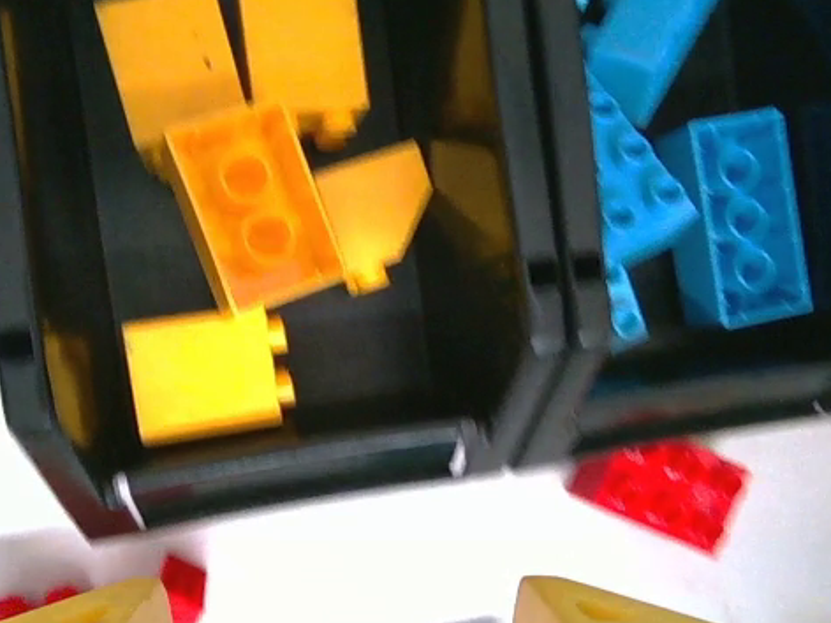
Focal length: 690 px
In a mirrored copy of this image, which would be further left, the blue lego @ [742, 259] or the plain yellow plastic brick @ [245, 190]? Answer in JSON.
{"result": "the blue lego"}
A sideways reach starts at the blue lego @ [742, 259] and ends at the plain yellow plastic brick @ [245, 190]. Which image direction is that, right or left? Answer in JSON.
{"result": "left"}
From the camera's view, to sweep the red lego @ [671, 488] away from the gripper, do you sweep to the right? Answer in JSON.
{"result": "yes"}
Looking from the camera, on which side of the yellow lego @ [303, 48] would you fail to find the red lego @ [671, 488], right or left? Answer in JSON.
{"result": "left"}
